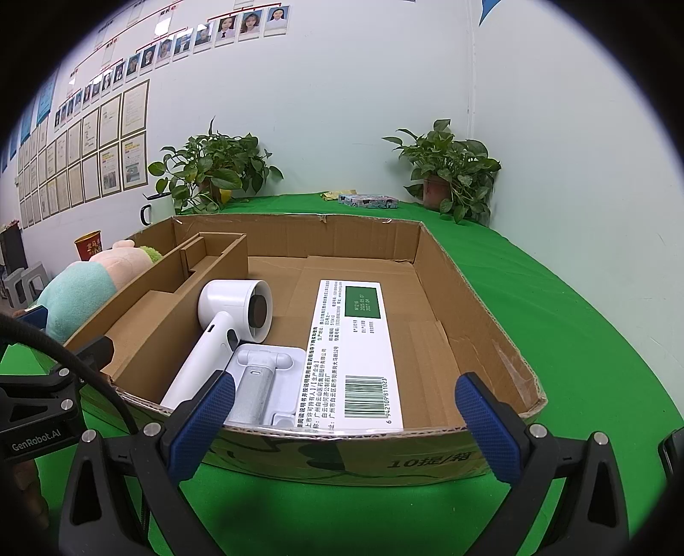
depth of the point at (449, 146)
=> roughly 0.794 m
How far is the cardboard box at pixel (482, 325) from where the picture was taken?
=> roughly 0.185 m
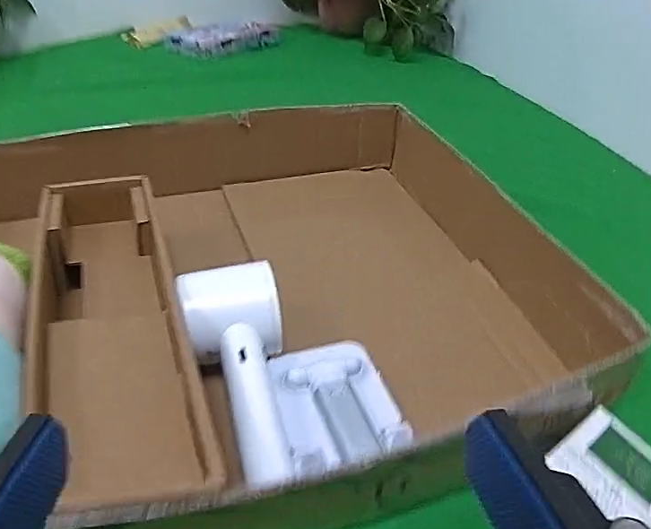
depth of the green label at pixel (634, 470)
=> roughly 0.249 m
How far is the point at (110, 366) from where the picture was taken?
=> roughly 0.267 m
